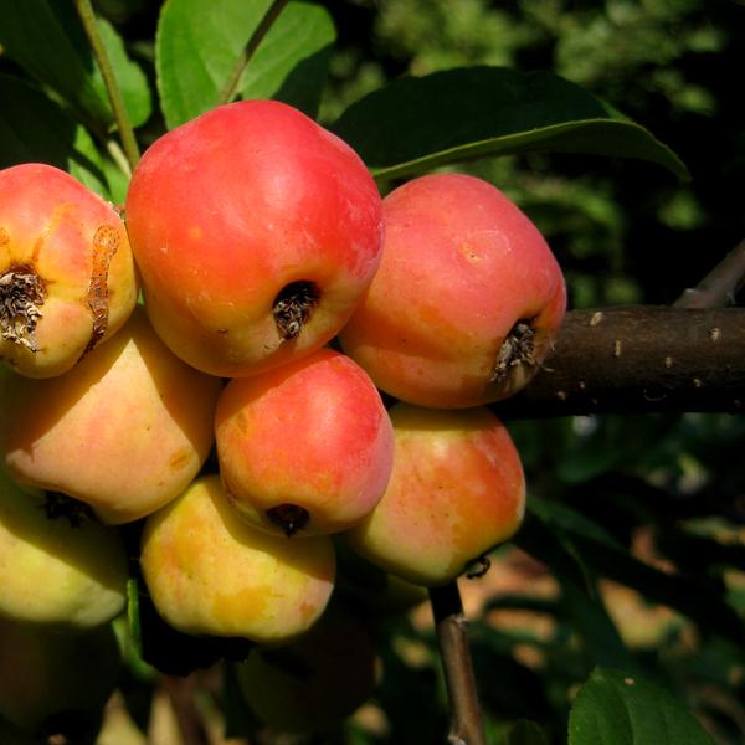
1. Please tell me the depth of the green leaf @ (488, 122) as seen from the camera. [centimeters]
The green leaf @ (488, 122) sits about 26.6 centimeters away.
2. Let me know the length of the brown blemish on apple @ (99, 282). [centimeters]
Maybe 1.9 centimeters.
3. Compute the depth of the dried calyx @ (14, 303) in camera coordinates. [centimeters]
Estimated at 20.4 centimeters.
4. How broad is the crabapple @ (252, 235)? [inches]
Something like 1.6 inches.
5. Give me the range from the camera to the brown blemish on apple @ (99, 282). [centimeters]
The brown blemish on apple @ (99, 282) sits about 20.9 centimeters away.
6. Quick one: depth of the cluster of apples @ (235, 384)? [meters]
It's 0.228 meters away.
